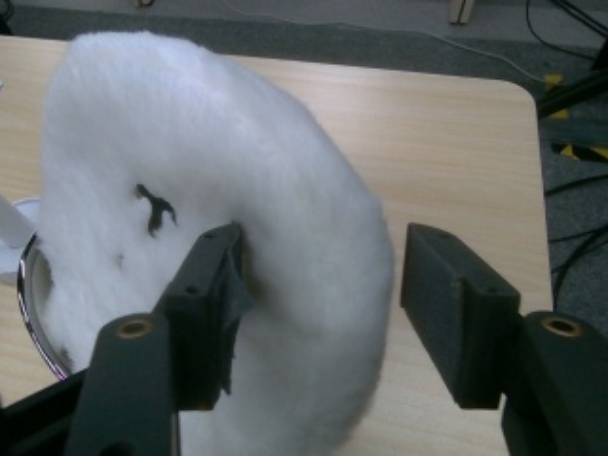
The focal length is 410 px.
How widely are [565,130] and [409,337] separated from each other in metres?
1.159

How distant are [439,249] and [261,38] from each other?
1533mm

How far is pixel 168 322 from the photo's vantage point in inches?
2.56

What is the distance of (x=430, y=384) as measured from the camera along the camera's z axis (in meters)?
0.213

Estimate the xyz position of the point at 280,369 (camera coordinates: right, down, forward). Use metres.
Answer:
(-0.005, 0.032, 0.093)

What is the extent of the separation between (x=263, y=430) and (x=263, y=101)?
0.251 feet

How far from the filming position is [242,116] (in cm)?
9.0

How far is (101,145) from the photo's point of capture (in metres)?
0.125

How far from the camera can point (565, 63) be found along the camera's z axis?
1307 millimetres

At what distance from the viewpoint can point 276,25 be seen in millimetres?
1493

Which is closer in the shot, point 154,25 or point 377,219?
point 377,219

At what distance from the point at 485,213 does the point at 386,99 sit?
122 mm

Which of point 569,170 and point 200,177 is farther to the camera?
point 569,170

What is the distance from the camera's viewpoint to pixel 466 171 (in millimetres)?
290

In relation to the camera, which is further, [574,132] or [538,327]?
[574,132]

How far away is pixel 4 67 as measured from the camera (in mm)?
388

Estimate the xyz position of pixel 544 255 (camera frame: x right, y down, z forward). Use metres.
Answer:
(0.144, 0.017, 0.253)
